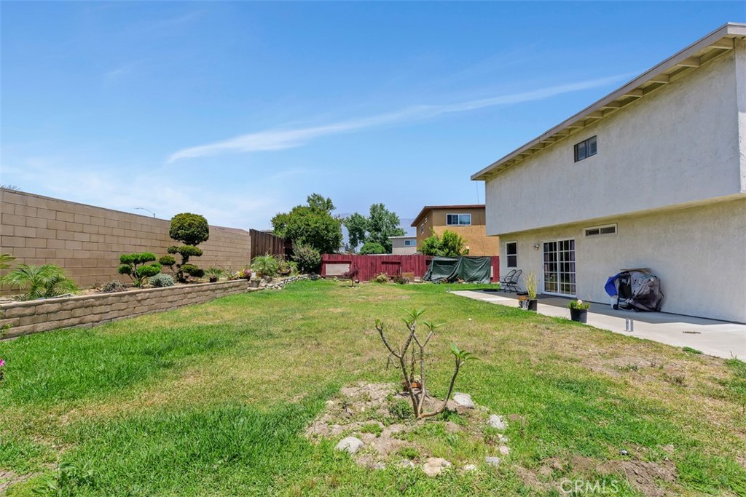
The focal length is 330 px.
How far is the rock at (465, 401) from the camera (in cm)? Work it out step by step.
Endpoints: (452, 399), (474, 402)
Physical size: about 17.8 cm
Apparent size = sqrt((474 - 452)^2 + (402 - 399)^2) = 22 px
Distance from the camera = focal length * physical size / apparent size = 330 * 17.8 / 22 = 267.0 cm
